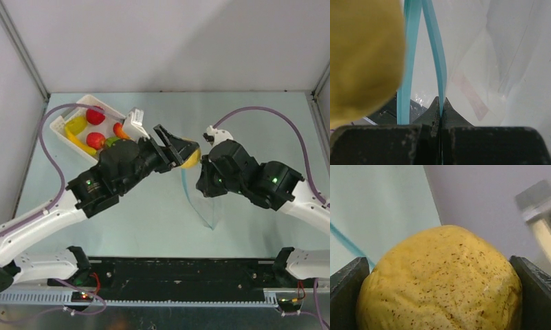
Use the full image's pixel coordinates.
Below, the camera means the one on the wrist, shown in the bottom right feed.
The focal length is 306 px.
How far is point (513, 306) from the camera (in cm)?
11.3
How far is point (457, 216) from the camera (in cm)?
81.8
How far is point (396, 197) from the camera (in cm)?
65.2
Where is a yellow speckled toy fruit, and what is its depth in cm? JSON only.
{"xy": [438, 320], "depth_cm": 10.0}
